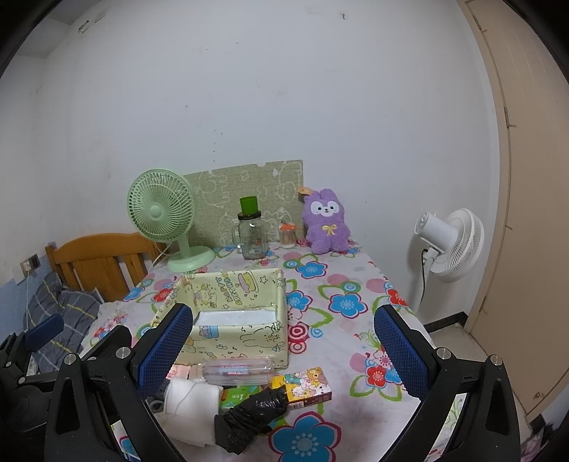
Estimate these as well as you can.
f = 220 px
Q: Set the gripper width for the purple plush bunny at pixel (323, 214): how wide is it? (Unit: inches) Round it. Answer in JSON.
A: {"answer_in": 5}
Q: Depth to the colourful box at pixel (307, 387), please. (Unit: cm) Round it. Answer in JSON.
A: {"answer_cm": 24}
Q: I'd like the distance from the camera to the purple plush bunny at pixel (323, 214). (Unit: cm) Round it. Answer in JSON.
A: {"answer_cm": 66}
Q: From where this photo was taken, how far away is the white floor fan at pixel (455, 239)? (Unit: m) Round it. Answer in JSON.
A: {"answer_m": 0.60}
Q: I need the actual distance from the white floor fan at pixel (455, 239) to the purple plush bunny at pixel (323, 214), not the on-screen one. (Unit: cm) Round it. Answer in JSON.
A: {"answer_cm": 49}
